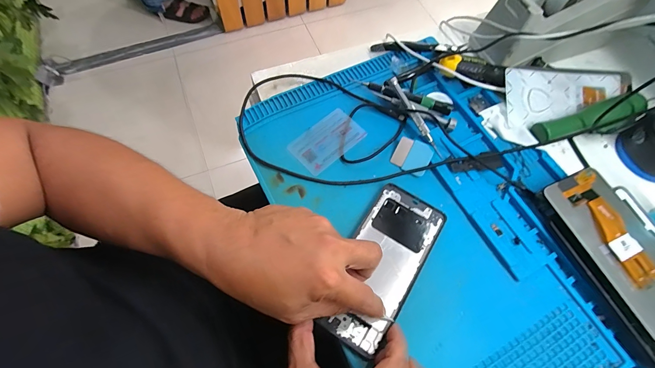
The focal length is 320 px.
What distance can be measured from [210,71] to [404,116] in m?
1.327

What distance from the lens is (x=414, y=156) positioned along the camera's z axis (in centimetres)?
38.1

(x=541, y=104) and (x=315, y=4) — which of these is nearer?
(x=541, y=104)

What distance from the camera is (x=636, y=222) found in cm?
33.3

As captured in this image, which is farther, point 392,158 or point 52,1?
point 52,1

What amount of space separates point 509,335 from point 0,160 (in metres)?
0.467

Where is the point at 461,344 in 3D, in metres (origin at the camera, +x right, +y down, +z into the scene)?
(0.127, 0.152, 0.306)

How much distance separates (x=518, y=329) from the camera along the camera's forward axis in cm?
31.4

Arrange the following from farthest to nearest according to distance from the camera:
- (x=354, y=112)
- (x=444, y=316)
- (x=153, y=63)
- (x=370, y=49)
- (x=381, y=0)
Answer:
(x=381, y=0) > (x=153, y=63) > (x=370, y=49) > (x=354, y=112) > (x=444, y=316)

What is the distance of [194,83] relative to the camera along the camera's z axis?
148.1 centimetres

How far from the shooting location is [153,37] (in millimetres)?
1573

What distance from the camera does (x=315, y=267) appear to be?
237 millimetres

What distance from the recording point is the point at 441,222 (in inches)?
13.72

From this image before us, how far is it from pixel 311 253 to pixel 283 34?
154.6 centimetres

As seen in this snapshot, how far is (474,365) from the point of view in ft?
0.981

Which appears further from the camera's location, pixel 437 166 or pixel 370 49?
pixel 370 49

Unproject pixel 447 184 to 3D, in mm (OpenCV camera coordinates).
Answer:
(137, 1, 370)

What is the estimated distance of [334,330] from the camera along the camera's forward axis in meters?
0.301

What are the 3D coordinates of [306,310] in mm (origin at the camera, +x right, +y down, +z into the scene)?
(-17, 103, 263)

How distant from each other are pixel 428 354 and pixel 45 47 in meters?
2.064

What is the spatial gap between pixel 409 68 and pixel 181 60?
4.528 feet

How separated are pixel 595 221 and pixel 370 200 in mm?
229

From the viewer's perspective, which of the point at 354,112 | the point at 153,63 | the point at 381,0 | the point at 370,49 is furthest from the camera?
the point at 381,0
